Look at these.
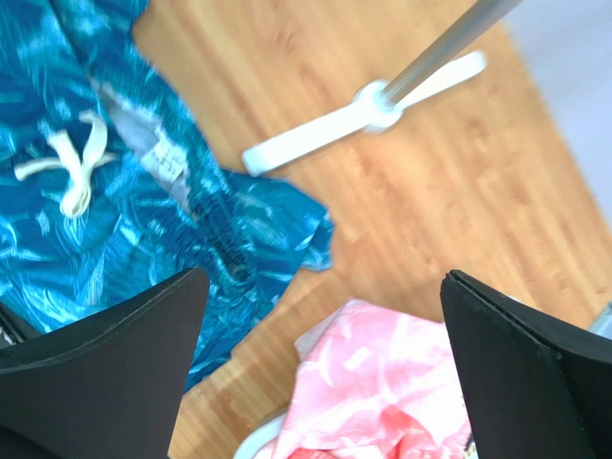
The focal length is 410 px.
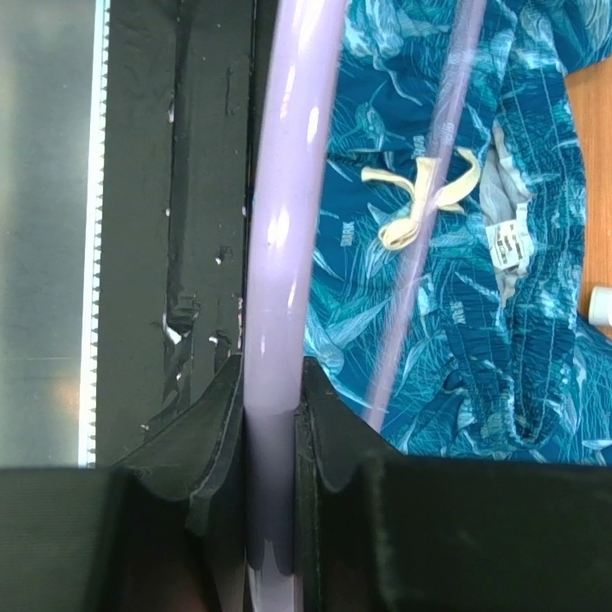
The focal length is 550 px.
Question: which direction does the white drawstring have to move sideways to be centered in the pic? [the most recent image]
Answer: left

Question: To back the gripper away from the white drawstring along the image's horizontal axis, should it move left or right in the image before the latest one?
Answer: right

